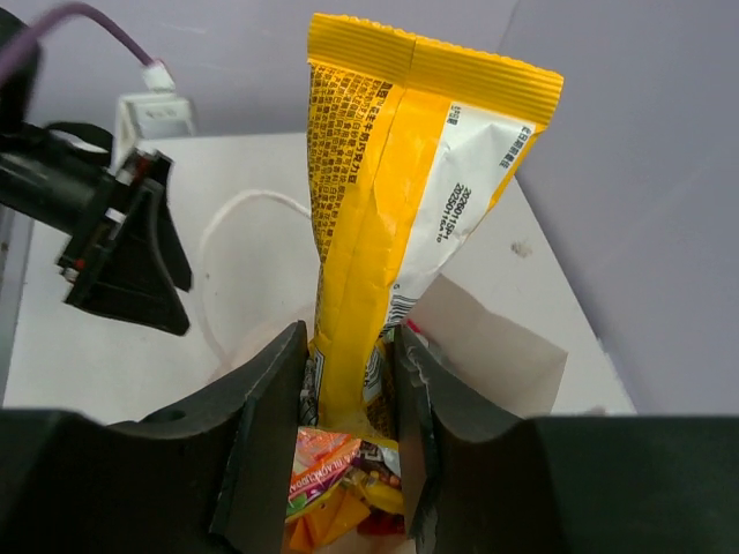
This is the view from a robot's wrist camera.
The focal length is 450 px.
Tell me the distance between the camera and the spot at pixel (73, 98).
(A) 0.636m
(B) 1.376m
(A)
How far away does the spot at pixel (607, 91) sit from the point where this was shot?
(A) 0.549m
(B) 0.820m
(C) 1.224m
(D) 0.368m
(A)
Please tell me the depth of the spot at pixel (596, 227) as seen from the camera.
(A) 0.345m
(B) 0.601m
(B)
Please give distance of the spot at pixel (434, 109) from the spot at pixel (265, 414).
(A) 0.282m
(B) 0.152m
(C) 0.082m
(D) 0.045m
(C)
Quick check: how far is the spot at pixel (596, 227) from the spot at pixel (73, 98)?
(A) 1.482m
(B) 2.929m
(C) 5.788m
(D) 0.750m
(D)
